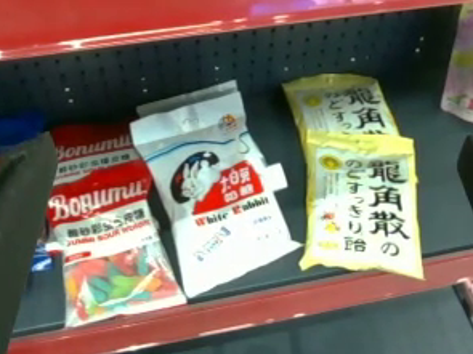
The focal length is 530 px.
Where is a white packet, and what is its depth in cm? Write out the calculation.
Pixel: (196, 146)
Opposite edges: (179, 109), (243, 273)
Size in pixels = √((243 − 179)² + (273 − 109)²) = 176 px
Real size ≈ 20.7 cm
Distance = focal length × real size / size in pixels = 530 × 20.7 / 176 = 62.3 cm
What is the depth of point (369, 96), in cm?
71.1
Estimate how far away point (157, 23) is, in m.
0.24
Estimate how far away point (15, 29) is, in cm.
22.6
